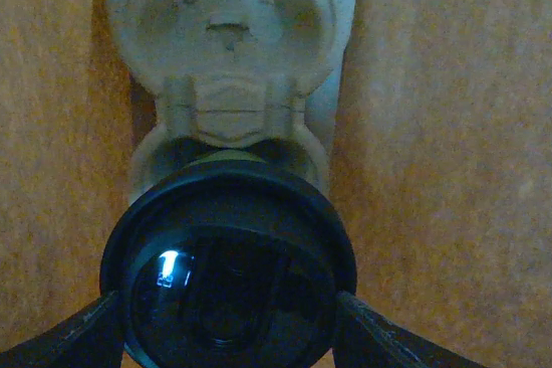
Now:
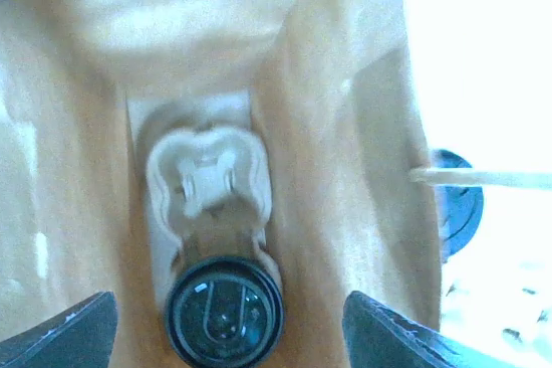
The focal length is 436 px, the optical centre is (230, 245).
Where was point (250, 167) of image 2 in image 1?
out of view
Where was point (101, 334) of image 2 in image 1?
on the gripper
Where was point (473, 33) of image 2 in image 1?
out of view
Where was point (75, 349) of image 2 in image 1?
on the gripper
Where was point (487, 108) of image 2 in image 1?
out of view
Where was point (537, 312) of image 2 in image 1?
out of view
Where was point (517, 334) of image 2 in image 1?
out of view
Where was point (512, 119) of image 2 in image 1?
out of view
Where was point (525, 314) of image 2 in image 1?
out of view
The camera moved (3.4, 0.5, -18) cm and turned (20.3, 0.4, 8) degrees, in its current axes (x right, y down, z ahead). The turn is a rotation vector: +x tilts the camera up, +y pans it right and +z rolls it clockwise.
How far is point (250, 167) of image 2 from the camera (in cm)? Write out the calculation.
In image 1: out of view, so can't triangulate
Depth by eye ≈ 35.6 cm
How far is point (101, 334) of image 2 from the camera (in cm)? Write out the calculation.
In image 1: it moves with the camera, so can't triangulate
Depth by eye ≈ 13.3 cm
